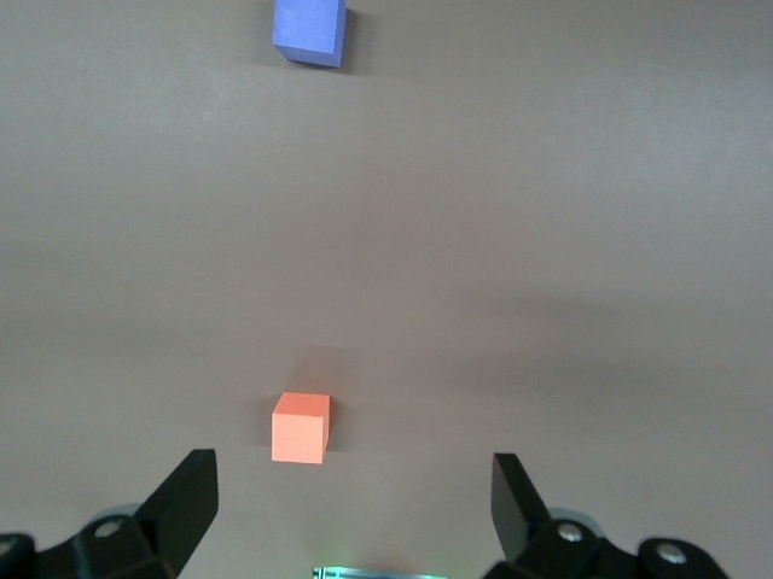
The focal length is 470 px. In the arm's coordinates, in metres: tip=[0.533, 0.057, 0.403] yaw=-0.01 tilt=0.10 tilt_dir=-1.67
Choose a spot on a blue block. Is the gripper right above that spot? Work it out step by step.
Blue block: at (309, 27)
Where the gripper would land: (380, 266)
Error right in the image ≈ -0.061 m
Error up in the image ≈ 0.243 m
Image right, in the arm's axes = (cos(yaw), sin(yaw)) = (cos(-0.01), sin(-0.01)) = (1.000, -0.010)
Image up, in the arm's axes = (-sin(yaw), cos(yaw)) = (0.010, 1.000)
Move = error right × image right + error up × image up = -0.061 × (1.000, -0.010) + 0.243 × (0.010, 1.000) = (-0.059, 0.244) m
Goal = tip + move = (0.533, 0.057) + (-0.059, 0.244) = (0.474, 0.301) m
Distance to move = √((-0.059)² + 0.244²) = 0.251 m
Lined up (within 0.02 m)? 0.251 ≥ 0.02, so no
